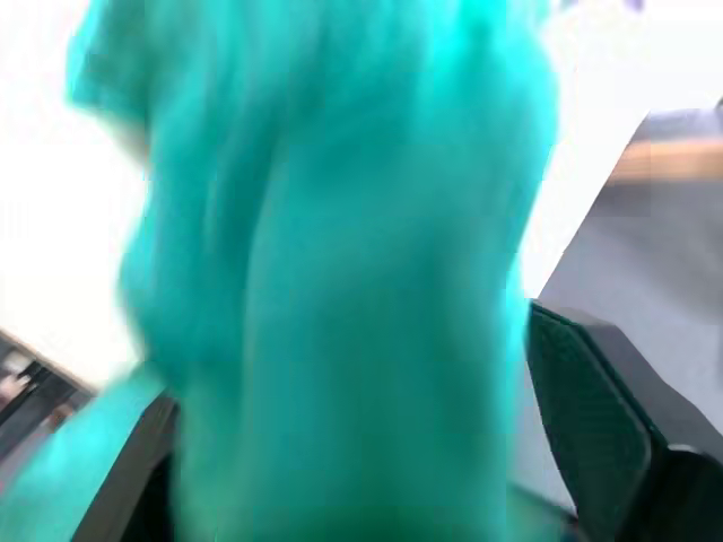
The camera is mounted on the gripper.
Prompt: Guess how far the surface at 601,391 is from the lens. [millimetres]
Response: 68 mm

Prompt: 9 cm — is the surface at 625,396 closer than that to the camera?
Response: Yes

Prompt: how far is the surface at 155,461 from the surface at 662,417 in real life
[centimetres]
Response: 7.3 cm

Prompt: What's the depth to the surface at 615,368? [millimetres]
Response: 68 mm

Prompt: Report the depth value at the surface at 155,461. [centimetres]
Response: 6.6 cm

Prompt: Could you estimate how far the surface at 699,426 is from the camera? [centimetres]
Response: 6.1 cm

